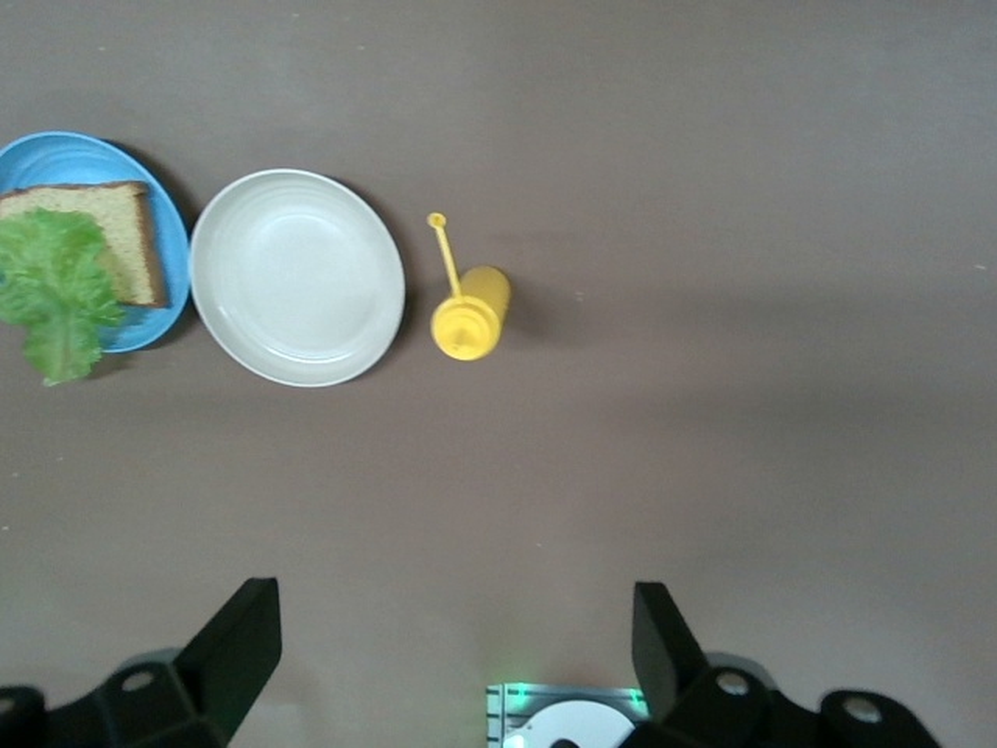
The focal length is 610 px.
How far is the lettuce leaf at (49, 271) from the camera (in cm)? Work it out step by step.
Real span ~ 15.6 cm
Edges: (34, 209), (76, 377)
Apparent span = sqrt((76 - 34)**2 + (377 - 209)**2) = 173 px
Depth = focal length * real span / apparent span = 610 * 15.6 / 173 = 55.0 cm
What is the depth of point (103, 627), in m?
0.73
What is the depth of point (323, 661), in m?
0.72
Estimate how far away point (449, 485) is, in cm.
63.3
